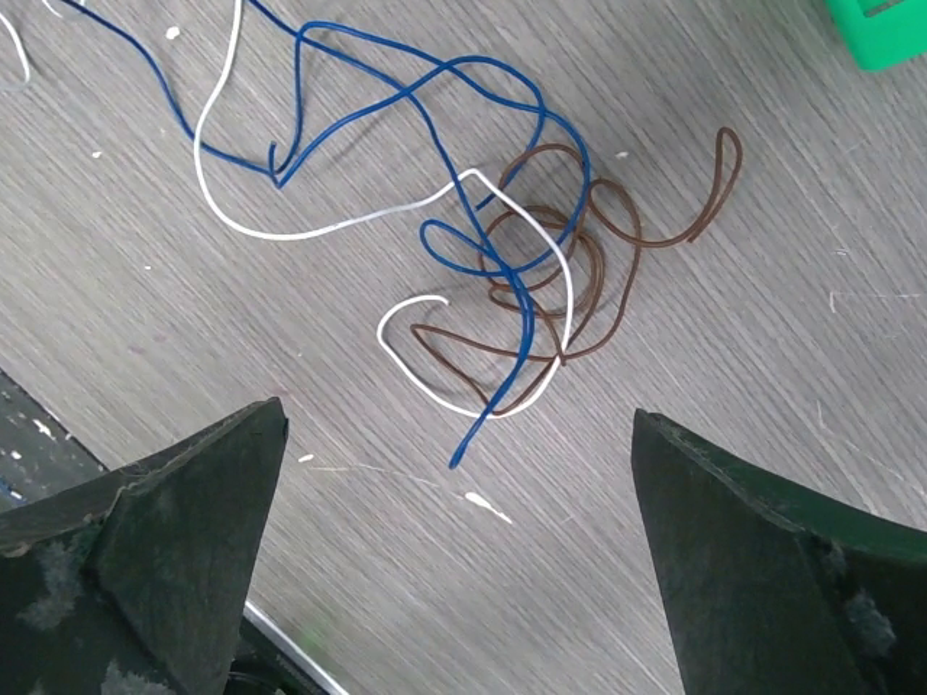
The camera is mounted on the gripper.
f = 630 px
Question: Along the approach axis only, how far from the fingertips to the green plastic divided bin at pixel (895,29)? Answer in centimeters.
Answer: 9.1

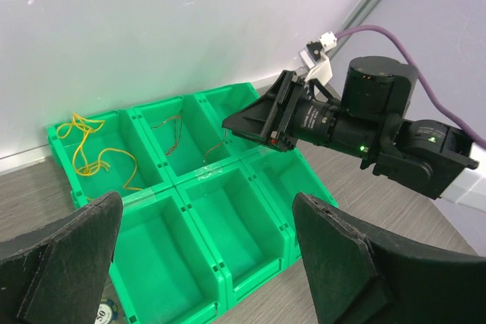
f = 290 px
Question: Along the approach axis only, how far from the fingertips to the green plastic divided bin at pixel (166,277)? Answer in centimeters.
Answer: 6.3

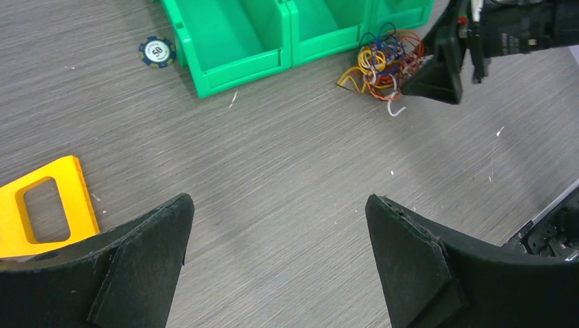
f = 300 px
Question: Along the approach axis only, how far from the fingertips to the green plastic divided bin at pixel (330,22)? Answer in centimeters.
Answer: 35.4

